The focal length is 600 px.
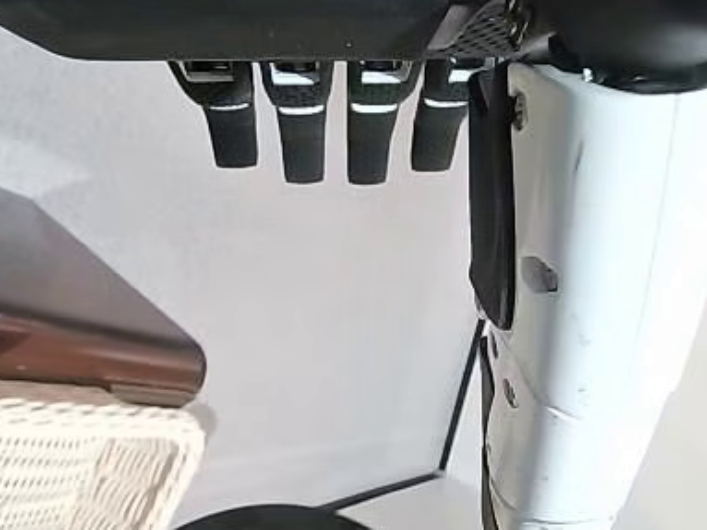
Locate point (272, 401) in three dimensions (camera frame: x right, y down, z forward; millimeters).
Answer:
(-129, 214, 959)

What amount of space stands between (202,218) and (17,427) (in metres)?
0.523

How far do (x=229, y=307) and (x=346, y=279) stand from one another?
0.839 ft

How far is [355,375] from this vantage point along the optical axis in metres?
1.137

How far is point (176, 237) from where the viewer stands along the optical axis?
0.725 meters

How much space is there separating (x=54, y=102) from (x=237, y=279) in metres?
0.337

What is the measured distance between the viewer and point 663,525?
106.1cm

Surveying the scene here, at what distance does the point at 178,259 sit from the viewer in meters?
0.737

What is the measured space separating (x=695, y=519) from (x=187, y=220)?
3.132ft

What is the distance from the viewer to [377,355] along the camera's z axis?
1182 millimetres

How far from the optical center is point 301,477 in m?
1.081

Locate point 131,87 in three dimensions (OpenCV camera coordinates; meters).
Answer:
(-0.239, -0.191, 0.627)

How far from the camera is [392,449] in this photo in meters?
1.340

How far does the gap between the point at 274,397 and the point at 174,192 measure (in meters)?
0.395

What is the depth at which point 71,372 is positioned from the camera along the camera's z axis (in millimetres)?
316

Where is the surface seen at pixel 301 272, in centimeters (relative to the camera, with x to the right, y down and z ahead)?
(-8.1, 1.1, 92.9)

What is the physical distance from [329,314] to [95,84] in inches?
21.61

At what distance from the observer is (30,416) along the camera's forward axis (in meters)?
0.249
